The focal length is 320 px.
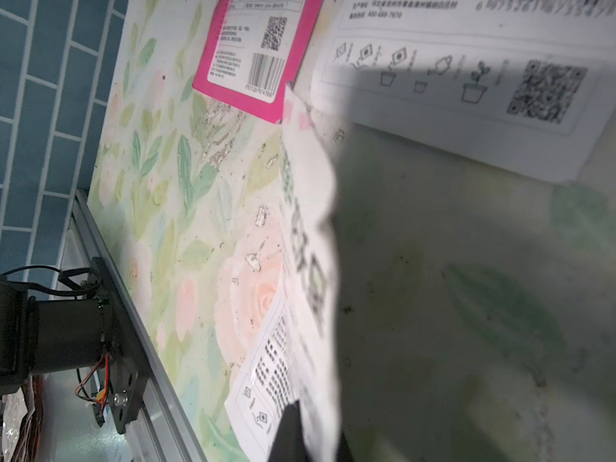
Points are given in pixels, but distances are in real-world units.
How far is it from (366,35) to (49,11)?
1.697 ft

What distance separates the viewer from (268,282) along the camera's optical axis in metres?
0.174

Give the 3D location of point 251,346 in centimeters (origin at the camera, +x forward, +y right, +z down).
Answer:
(17.9, -3.2, 6.1)

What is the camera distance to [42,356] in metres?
0.276

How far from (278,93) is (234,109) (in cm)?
4.6

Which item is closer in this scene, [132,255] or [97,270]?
[132,255]

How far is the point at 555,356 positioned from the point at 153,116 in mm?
349

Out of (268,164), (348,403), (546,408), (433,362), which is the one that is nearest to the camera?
(546,408)

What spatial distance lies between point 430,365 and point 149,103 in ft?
1.131

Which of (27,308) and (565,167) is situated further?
(27,308)

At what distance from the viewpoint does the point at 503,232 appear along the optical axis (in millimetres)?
101

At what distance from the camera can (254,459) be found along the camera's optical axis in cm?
16.8

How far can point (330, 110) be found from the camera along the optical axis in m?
0.154

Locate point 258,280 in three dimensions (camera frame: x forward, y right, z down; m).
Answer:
(0.181, -0.028, 0.026)

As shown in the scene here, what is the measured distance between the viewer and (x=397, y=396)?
0.119 meters

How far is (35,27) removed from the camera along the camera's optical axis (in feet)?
1.410

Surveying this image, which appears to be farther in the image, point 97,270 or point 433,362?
point 97,270

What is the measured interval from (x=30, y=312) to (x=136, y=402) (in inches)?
4.77

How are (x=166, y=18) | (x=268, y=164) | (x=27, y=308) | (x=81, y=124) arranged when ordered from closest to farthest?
1. (x=268, y=164)
2. (x=27, y=308)
3. (x=166, y=18)
4. (x=81, y=124)

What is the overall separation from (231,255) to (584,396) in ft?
0.554

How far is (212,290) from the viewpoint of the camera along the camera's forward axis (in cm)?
21.2

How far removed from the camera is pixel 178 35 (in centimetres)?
29.5

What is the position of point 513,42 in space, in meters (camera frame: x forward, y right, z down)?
(0.103, 0.065, -0.056)
